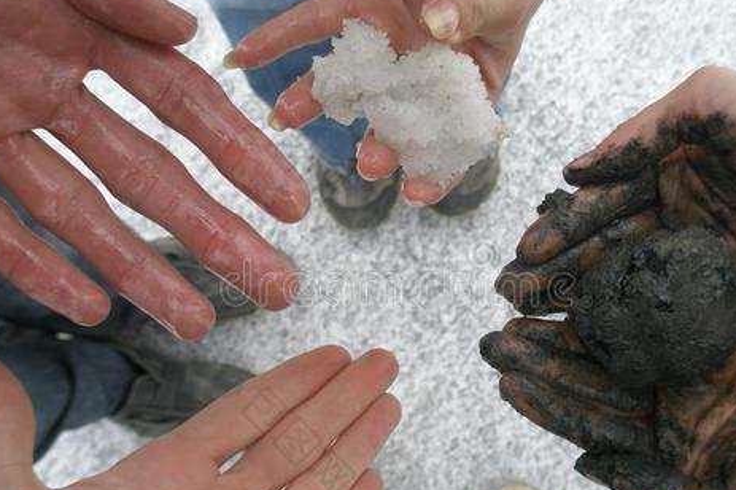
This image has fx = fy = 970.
> From where the camera stands, is the shoe at (172, 390) or point (267, 454) closer?
Point (267, 454)
> depth of point (612, 70)
41.9 inches
> Report the depth value at point (692, 298).
26.6 inches
> Any idea how far point (692, 298) is from the shoe at (172, 390)?
20.5 inches
> Need depth of point (26, 248) from the camera.
27.0 inches
> what is distance between point (267, 454) and point (26, 248)
9.3 inches
